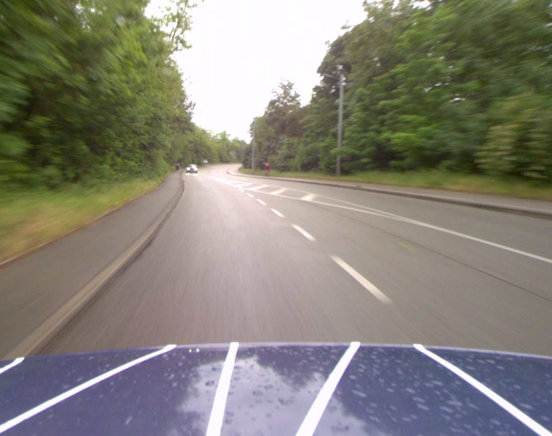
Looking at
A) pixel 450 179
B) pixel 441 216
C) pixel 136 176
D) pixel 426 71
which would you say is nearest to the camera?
pixel 441 216

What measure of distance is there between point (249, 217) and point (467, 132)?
14.3 metres

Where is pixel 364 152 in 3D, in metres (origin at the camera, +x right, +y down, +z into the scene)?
(6.38, -4.89, 26.83)

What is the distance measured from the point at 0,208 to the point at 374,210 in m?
9.72

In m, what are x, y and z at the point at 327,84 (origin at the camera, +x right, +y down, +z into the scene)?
(5.91, -15.57, 41.04)

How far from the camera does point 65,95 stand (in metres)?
8.40

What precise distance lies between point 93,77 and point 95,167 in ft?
15.7

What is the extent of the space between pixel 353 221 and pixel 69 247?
6.73 m

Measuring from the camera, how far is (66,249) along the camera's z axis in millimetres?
5976

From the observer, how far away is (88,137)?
35.5 ft

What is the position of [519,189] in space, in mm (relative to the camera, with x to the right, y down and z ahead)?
(8635, -1112, 13990)

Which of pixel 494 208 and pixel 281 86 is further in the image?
pixel 281 86

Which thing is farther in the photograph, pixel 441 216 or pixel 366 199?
pixel 366 199

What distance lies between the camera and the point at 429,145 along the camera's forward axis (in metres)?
19.9

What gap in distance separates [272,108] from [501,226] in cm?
5662

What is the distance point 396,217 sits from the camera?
10160 mm

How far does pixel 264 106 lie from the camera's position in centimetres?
6965

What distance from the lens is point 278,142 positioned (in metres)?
59.2

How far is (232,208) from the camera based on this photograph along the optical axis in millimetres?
12637

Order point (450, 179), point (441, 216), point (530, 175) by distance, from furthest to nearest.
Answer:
1. point (450, 179)
2. point (530, 175)
3. point (441, 216)

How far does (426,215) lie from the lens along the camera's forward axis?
10708 mm

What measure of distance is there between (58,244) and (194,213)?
5673 millimetres

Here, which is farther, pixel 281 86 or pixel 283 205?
pixel 281 86
